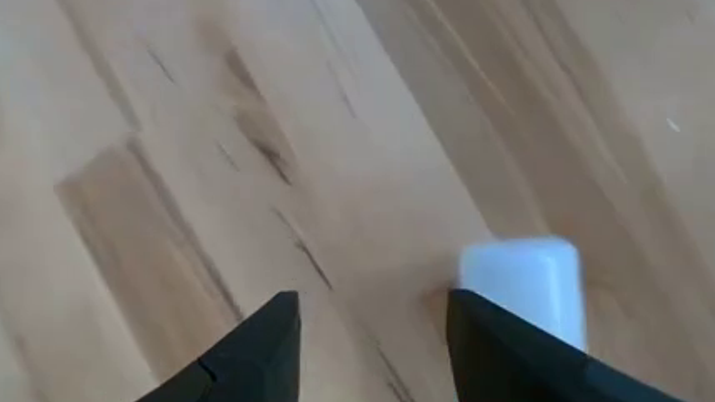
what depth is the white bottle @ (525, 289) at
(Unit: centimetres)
15.4 cm from the camera.

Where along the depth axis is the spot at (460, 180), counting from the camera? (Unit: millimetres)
Maybe 180 mm.

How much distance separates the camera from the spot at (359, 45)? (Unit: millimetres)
Looks like 184 mm.

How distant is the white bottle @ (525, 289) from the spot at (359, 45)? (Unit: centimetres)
Somewhere around 9.6 cm.

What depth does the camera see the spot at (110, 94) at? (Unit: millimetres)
That's 197 mm.

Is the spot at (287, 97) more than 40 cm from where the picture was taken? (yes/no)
no

